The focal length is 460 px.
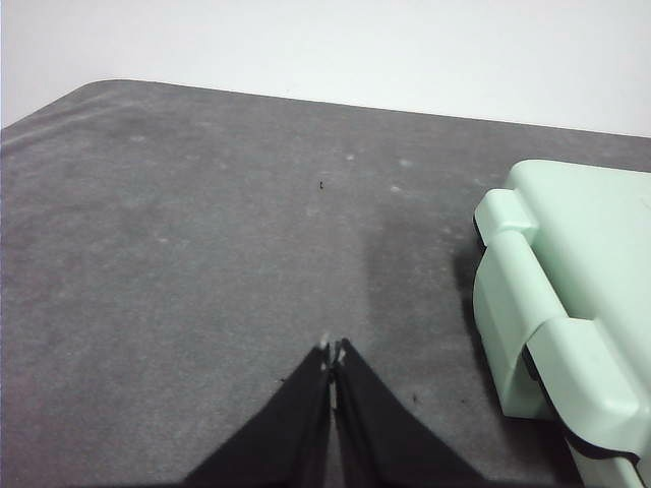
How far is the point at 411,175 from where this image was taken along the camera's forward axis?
0.502 metres

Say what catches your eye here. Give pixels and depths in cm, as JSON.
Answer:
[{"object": "flat griddle cover", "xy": [579, 294], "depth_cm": 21.5}]

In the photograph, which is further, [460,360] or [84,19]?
[84,19]

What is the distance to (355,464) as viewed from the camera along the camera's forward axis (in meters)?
0.090

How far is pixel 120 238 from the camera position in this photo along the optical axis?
353mm

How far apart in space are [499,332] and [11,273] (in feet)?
1.015

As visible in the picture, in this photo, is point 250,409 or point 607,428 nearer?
point 607,428

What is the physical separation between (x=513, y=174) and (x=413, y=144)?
0.909ft

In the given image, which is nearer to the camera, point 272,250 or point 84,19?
point 272,250

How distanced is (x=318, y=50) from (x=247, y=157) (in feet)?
0.790

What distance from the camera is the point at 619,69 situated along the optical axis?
2.141 feet

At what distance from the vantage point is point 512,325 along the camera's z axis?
229 millimetres

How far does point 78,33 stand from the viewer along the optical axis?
639 mm

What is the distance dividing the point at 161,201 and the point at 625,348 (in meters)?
0.354

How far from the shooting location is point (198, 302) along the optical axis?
11.89 inches

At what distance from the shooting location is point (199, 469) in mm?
70

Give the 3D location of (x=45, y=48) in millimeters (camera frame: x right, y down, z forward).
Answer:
(-405, -276, 650)

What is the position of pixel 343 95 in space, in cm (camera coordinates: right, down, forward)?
(1.5, -22.0, 67.9)
